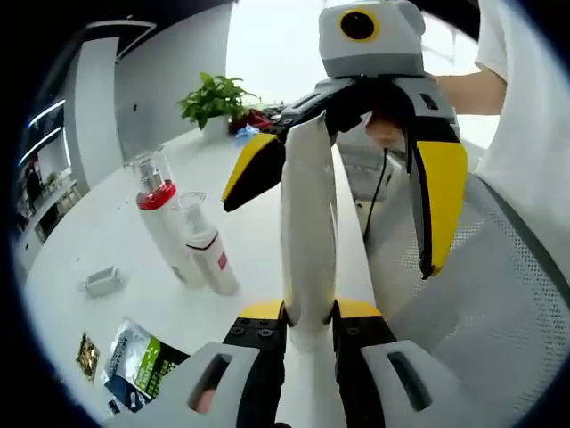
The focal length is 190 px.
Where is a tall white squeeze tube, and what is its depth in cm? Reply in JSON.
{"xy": [307, 180], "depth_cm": 7.0}
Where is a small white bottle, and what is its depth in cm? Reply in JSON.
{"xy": [200, 235], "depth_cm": 14.2}
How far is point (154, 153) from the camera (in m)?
0.121
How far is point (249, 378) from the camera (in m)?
0.046
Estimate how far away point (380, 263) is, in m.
0.235
